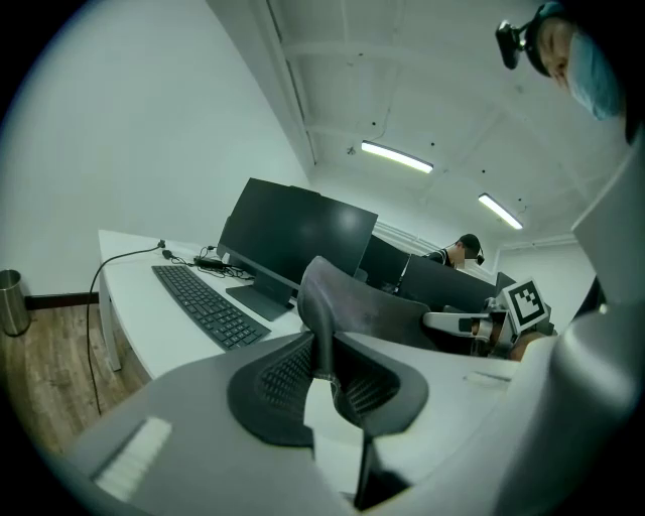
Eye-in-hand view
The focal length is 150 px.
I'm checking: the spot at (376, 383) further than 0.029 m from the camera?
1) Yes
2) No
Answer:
1)
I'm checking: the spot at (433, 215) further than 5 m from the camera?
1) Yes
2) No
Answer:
2)
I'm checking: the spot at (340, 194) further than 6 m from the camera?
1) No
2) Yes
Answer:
1)
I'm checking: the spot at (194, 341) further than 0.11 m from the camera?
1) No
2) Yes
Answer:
2)
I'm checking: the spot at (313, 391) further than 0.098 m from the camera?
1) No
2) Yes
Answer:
2)
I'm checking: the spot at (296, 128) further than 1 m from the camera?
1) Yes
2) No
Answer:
1)
